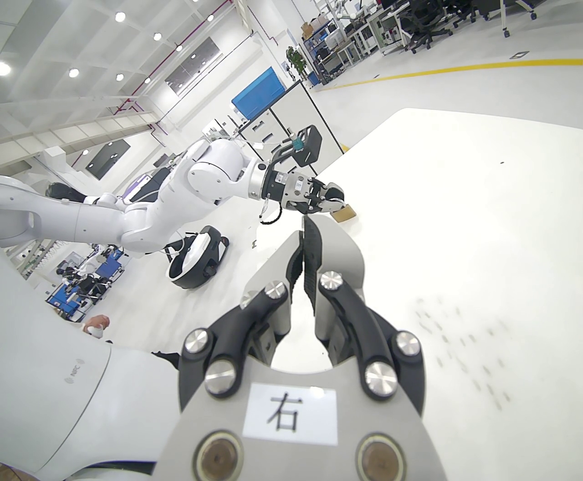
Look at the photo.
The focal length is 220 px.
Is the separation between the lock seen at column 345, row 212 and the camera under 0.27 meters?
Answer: No
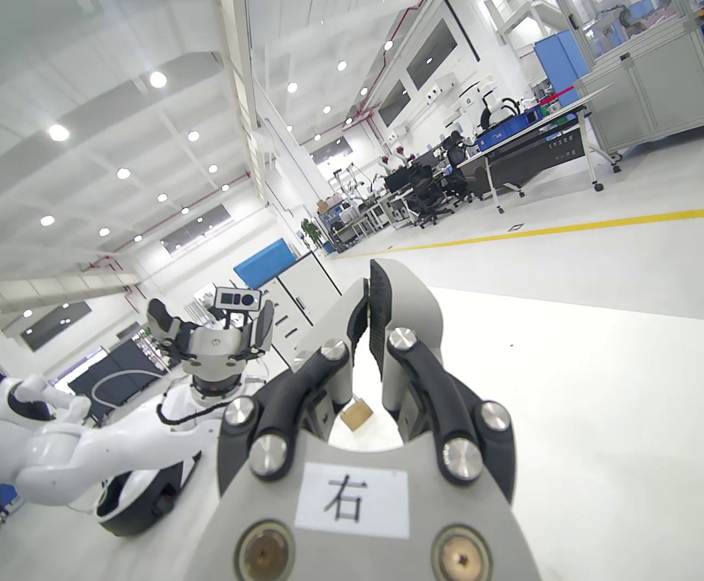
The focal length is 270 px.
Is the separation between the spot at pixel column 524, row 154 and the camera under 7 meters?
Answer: Yes
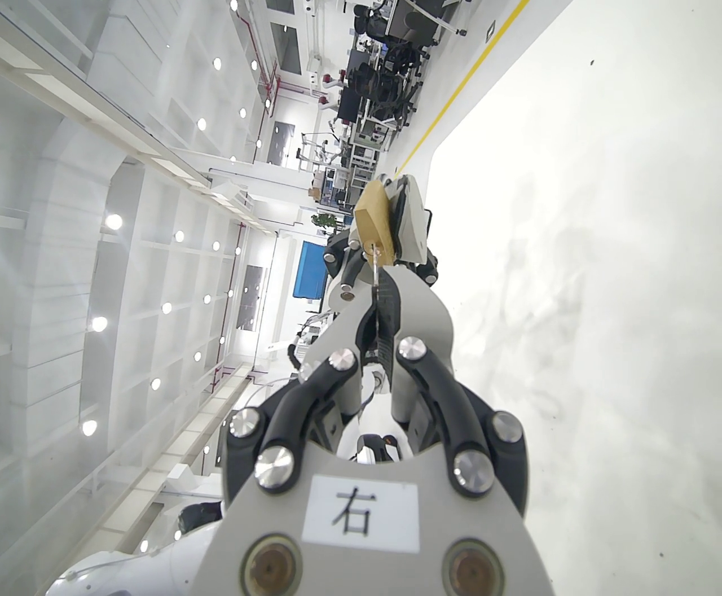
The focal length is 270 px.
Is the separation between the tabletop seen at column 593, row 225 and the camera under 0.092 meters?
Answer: No
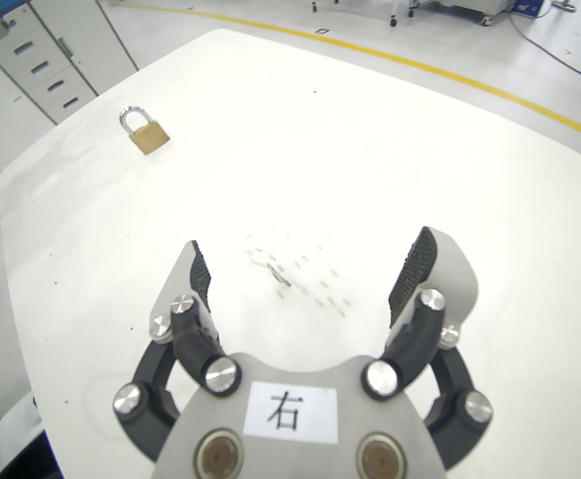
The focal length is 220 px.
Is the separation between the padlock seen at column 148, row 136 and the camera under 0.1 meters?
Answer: No
